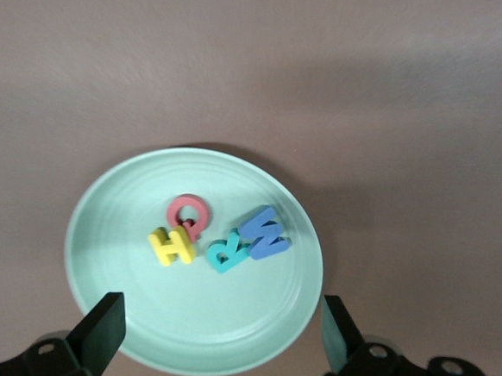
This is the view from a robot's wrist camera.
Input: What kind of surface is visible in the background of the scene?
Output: A plain, smooth brownish-grey surface
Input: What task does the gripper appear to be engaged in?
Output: Possibly picking or placing toy letters
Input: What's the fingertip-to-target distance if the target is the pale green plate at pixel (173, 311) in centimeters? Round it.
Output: 15cm
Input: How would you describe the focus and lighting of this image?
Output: The image is slightly soft, with dim, fairly even lighting and soft shadows.
